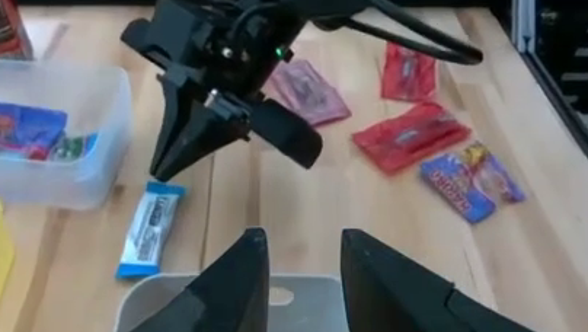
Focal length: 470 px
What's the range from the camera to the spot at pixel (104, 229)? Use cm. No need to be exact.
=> 38 cm
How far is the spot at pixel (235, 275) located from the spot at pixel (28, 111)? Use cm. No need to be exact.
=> 43 cm
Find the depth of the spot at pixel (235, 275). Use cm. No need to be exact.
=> 8 cm
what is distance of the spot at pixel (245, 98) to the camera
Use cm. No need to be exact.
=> 35 cm
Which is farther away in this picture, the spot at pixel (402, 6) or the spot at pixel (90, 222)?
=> The spot at pixel (402, 6)
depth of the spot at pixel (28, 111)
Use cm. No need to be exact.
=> 43 cm
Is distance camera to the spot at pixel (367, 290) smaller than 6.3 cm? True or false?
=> False
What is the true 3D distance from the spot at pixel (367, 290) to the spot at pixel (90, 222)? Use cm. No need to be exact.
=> 36 cm
